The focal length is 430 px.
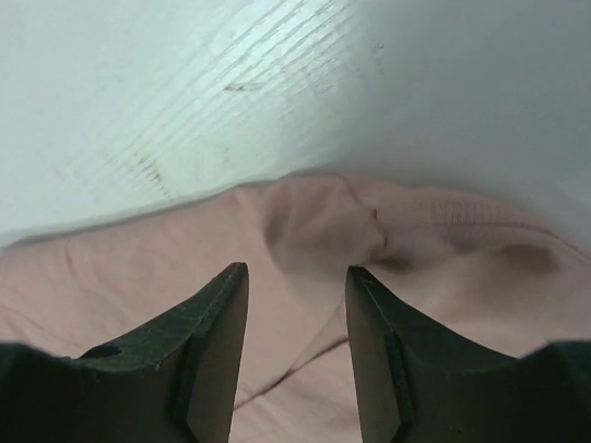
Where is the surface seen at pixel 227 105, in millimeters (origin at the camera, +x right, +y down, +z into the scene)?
(-22, -38, 142)

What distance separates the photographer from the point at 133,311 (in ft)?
0.73

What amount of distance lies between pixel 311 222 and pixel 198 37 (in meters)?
0.07

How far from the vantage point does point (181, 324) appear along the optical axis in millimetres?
89

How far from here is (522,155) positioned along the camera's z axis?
0.401 ft

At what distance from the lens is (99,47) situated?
0.471ft

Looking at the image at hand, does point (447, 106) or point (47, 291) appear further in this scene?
point (47, 291)

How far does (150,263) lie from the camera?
0.653 feet

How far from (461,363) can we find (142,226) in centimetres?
15.2

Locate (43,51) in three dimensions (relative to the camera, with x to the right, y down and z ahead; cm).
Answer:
(-8.9, -6.0, 15.2)

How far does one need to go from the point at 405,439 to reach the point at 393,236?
3.41 inches

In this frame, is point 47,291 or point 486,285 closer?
point 486,285

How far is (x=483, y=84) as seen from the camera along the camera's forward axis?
0.376ft

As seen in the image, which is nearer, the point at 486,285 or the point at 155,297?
the point at 486,285

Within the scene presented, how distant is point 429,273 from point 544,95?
6.8 cm

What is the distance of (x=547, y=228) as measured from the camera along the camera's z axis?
0.437ft

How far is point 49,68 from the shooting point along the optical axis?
0.15 metres

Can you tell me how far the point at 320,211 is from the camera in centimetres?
15.3

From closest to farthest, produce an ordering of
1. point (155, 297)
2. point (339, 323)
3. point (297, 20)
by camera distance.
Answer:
point (297, 20), point (339, 323), point (155, 297)

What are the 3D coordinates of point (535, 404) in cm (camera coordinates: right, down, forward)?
(2.1, 1.6, 3.6)

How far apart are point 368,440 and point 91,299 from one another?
7.04 inches

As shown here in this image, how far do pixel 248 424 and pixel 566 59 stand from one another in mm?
239

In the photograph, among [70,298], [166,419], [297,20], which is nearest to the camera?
[166,419]
